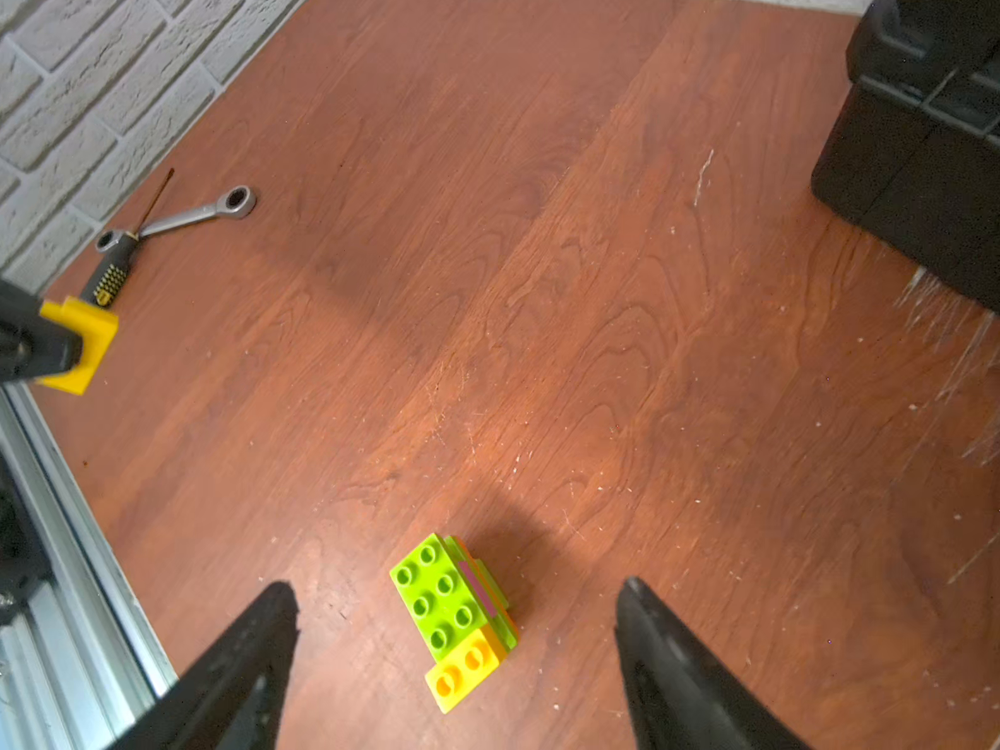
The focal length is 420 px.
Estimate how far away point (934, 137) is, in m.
0.202
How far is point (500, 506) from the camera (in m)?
0.286
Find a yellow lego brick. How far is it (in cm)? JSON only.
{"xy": [480, 653], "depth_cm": 19.2}
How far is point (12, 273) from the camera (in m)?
0.580
